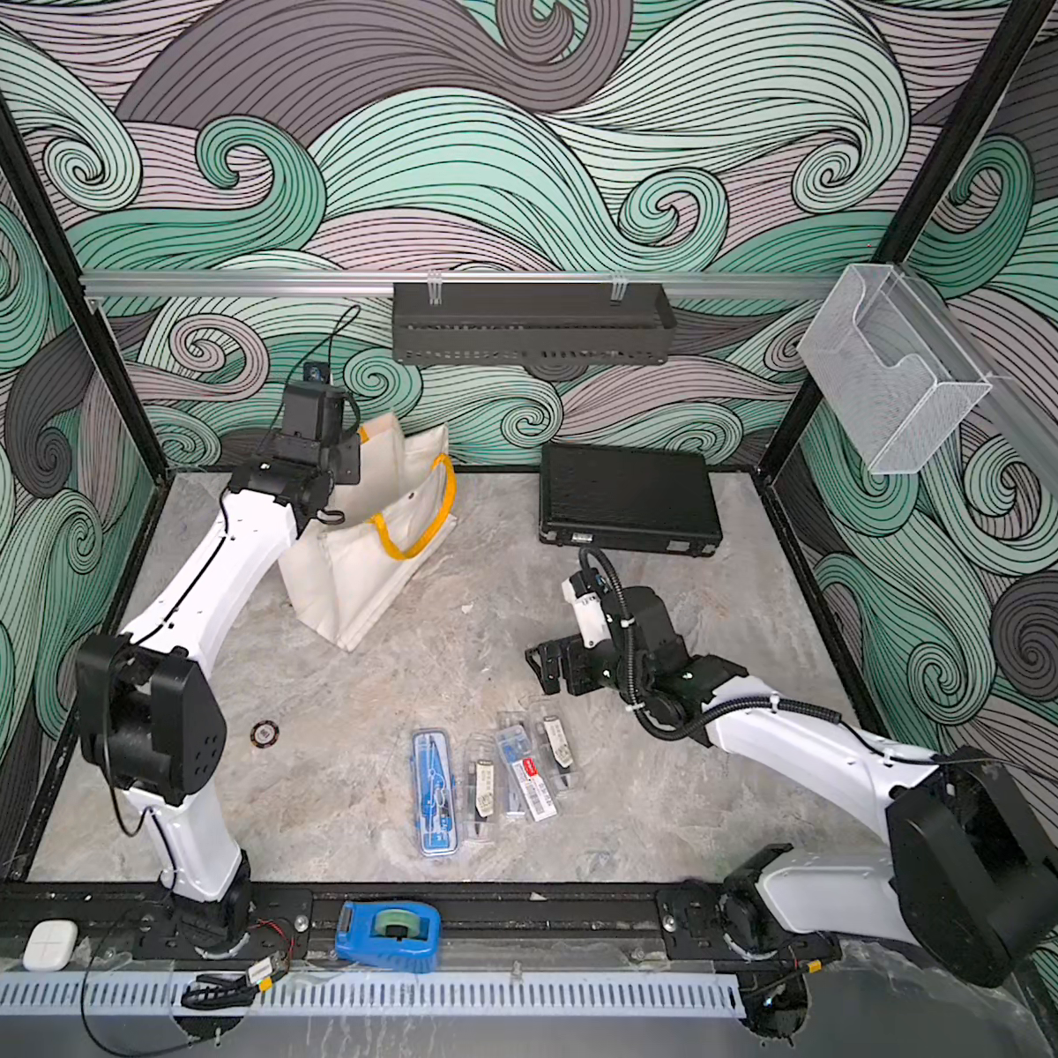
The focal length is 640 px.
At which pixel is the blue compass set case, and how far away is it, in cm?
(434, 773), 85.1 cm
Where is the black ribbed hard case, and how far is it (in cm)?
(580, 484), 114.3 cm
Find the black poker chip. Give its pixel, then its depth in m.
(265, 733), 0.901 m
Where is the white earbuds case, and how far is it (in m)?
(49, 946), 0.721 m
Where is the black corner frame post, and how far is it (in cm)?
(1019, 25), 71.9 cm
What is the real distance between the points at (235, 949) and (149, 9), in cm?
108.0
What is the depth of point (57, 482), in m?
0.961
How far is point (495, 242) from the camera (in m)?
0.938
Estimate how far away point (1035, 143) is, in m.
0.731
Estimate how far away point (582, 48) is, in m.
0.762
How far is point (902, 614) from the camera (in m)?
0.935
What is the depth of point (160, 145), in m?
0.837
